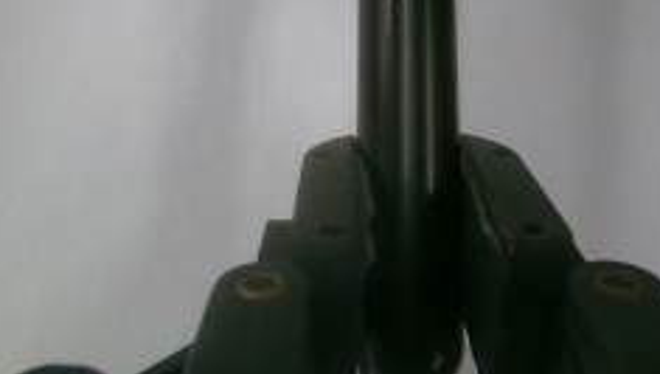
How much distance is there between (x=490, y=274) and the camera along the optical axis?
7.9cm

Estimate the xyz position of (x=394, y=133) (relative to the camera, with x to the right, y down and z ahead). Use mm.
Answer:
(10, -8, 94)

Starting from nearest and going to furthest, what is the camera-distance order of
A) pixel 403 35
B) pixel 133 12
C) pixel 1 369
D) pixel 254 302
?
pixel 254 302 < pixel 403 35 < pixel 1 369 < pixel 133 12

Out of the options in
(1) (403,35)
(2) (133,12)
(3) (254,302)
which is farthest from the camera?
(2) (133,12)

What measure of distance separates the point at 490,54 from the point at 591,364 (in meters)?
0.122

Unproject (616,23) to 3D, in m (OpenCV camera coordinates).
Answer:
(0.085, -0.048, 0.175)

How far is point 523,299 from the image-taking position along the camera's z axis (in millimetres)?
74

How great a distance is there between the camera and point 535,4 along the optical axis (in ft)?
0.572

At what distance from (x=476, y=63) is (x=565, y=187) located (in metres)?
0.042

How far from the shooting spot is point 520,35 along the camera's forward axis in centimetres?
17.2

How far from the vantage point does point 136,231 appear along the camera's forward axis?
15.3 cm

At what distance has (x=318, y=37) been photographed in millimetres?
167

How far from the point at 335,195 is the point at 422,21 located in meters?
0.031

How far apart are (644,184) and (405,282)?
0.107 metres

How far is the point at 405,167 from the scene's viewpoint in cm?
9.4

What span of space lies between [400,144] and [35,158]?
0.340 feet

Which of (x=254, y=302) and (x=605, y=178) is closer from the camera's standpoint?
(x=254, y=302)

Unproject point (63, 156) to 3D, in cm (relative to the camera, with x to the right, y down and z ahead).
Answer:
(-6.7, -0.8, 15.5)

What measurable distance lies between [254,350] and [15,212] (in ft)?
0.373

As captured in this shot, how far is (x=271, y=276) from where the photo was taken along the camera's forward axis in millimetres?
73

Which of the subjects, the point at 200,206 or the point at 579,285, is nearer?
the point at 579,285

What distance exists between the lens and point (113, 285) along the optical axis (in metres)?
0.150

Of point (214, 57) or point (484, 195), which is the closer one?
point (484, 195)
